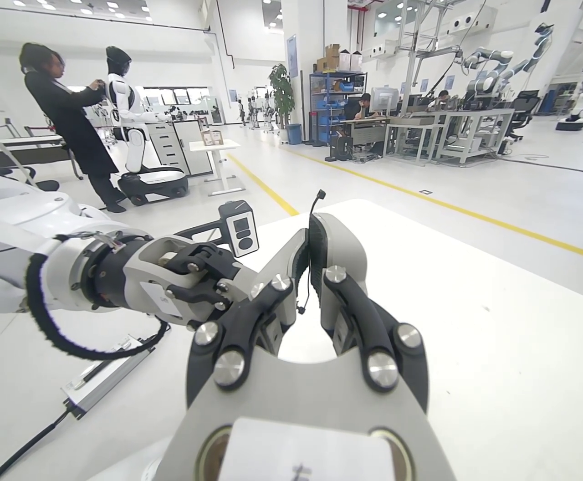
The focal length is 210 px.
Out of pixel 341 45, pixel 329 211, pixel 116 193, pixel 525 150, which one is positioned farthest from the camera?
pixel 341 45

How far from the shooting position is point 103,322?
1156mm

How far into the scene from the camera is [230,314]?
0.242ft

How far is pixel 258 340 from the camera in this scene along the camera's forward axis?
0.07 meters

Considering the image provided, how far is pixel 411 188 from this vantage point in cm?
272.0

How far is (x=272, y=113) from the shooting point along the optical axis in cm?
630.4

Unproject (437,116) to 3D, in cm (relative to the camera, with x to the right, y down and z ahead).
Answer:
(222.3, -188.9, 352.1)

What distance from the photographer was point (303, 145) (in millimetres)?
5658

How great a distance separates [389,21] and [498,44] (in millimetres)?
2613

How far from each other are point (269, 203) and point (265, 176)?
1158 mm

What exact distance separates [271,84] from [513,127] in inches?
218.99

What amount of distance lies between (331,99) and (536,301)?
214.07 inches

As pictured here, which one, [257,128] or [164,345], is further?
[257,128]

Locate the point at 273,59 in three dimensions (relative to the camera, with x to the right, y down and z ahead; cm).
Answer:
(-104.6, -491.3, 600.9)

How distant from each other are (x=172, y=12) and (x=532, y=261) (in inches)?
333.32

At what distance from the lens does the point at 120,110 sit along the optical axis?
6.703ft

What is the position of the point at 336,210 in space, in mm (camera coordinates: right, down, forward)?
(100, -53, 738)

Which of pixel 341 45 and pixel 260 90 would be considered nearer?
pixel 341 45

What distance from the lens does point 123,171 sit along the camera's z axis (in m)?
2.74

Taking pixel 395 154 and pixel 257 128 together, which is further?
pixel 257 128

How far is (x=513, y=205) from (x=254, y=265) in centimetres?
285.0

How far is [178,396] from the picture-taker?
2.669ft

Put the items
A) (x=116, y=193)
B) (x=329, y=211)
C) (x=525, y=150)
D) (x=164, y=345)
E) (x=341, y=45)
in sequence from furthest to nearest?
(x=341, y=45)
(x=525, y=150)
(x=116, y=193)
(x=164, y=345)
(x=329, y=211)
